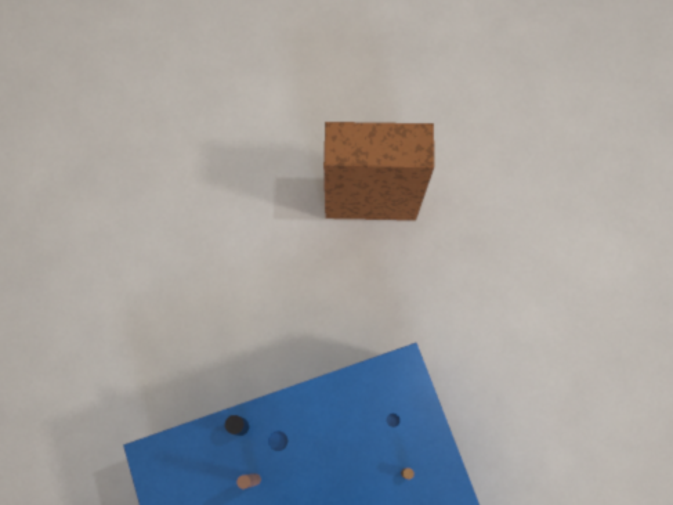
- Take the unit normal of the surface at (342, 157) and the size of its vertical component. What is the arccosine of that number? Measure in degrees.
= 1
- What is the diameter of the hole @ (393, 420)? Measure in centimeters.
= 0.8
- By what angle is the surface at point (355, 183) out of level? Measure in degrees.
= 90
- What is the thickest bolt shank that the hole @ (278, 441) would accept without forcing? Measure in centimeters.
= 1.1
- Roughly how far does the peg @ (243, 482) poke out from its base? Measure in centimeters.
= 4.8
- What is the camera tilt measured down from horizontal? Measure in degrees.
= 72
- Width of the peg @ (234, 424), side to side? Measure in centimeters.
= 1.0
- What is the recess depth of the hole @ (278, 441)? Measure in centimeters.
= 0.5
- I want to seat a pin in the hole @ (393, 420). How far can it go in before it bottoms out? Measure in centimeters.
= 0.5
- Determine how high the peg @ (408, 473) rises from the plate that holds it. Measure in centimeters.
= 1.3
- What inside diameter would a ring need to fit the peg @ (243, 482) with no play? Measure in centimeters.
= 0.6
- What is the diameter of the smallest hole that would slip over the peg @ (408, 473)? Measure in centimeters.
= 0.6
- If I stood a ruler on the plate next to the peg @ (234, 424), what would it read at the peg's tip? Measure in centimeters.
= 2.3
